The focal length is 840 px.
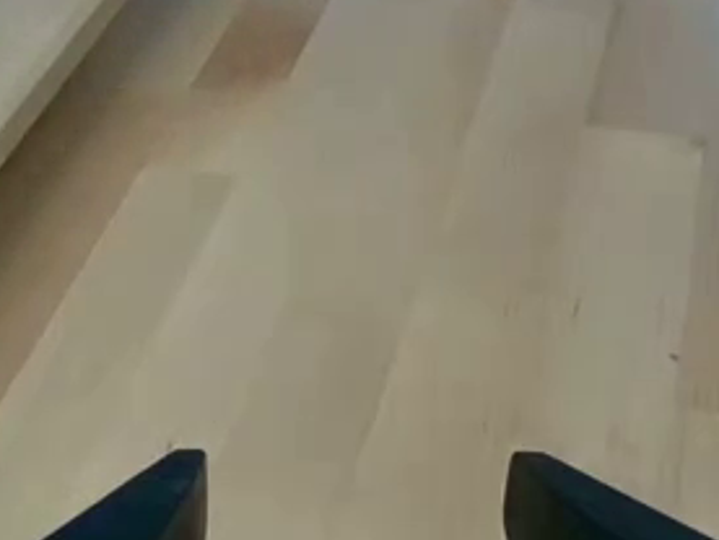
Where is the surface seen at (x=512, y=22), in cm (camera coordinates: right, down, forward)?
(7.2, -11.9, 42.9)

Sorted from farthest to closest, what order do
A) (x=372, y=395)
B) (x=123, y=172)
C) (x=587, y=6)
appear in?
(x=587, y=6) > (x=123, y=172) > (x=372, y=395)

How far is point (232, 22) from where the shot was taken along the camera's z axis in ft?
1.490

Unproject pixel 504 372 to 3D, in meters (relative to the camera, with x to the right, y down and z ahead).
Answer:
(0.050, 0.036, 0.299)

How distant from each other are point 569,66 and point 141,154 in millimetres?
201

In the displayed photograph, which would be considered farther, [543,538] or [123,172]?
[123,172]

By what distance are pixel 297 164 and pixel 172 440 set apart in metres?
0.143

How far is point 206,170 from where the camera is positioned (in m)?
0.382

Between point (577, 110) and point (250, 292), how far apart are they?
0.165 m

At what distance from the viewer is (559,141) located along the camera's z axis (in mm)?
372

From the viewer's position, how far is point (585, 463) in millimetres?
274

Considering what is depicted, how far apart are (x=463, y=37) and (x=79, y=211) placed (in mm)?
201

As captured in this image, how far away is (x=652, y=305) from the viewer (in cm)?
31.2

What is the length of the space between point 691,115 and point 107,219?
0.832 feet

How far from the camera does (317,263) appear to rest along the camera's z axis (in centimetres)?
33.9

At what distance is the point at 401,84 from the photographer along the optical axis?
40.7 cm

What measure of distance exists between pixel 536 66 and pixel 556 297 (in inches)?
5.32

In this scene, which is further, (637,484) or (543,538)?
(637,484)

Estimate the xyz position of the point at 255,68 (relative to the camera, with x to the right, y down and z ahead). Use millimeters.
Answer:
(-53, -99, 427)

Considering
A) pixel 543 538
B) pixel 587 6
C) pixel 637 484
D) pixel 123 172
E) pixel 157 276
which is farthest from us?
pixel 587 6

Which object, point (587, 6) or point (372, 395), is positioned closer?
point (372, 395)

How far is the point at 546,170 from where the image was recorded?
36.1cm

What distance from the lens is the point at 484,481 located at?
10.71 inches
